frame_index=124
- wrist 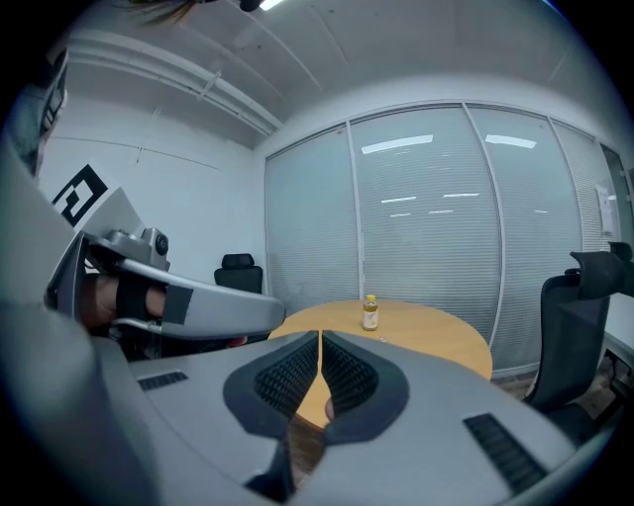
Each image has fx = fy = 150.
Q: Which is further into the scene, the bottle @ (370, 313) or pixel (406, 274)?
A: Pixel (406, 274)
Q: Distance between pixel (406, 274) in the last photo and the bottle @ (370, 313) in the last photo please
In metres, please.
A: 0.561 m
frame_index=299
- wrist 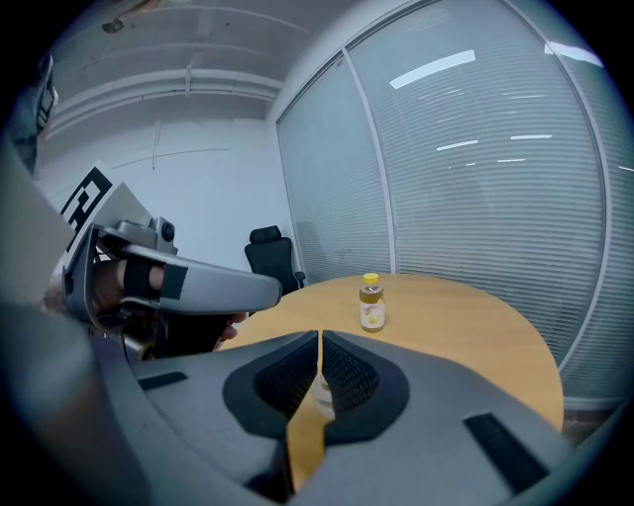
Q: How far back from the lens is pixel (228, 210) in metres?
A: 1.413 m
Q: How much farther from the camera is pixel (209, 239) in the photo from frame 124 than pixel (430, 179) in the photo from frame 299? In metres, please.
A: 0.773 m
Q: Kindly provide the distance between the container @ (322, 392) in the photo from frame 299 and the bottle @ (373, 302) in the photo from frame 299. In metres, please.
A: 0.252 m
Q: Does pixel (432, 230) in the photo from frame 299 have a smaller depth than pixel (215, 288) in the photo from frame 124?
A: Nope
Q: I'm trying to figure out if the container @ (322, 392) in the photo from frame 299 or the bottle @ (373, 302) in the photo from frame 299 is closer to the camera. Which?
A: The container
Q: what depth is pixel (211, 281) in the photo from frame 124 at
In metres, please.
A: 1.334 m
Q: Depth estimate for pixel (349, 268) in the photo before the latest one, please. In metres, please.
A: 1.216 m
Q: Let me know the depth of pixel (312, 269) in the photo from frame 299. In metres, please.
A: 1.512 m
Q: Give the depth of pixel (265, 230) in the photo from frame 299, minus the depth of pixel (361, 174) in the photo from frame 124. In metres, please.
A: 0.428 m
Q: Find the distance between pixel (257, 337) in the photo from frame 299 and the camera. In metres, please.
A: 0.449 m
